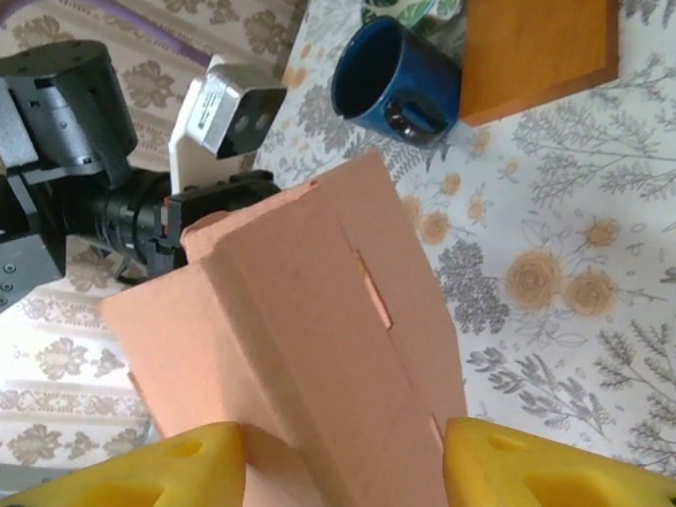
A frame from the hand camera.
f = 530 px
Question: Is the width of the blue mug above 40 millimeters? Answer yes or no.
Answer: yes

Question: How far away does the wooden board sit from the point where this was shot?
Answer: about 383 millimeters

Question: How big is the blue mug along its longest side?
Answer: about 116 millimeters

Question: In this picture, how far from the camera is the blue mug?
Answer: about 396 millimeters

